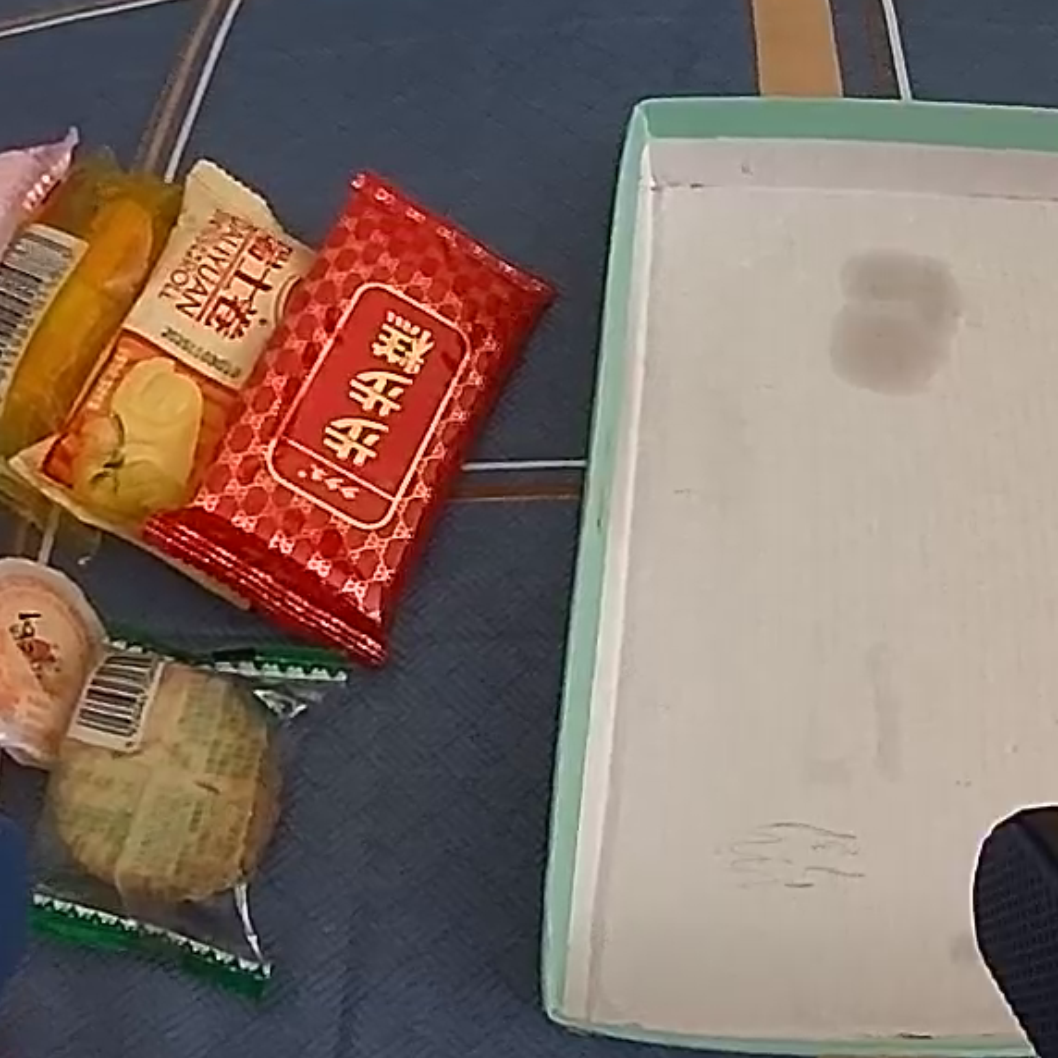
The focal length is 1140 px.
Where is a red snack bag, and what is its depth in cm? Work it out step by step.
Position in the image: (405, 320)
Edge pixels: (262, 362), (452, 477)
Size in the image = sqrt((452 - 262)^2 + (477 - 362)^2) = 222 px
Actual size: about 5.2 cm
Depth = focal length * actual size / size in the image = 1140 * 5.2 / 222 = 26.7 cm
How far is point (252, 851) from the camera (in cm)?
22.0
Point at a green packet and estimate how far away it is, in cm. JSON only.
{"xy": [159, 796], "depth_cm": 22.5}
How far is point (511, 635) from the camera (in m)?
0.255
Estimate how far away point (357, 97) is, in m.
0.360
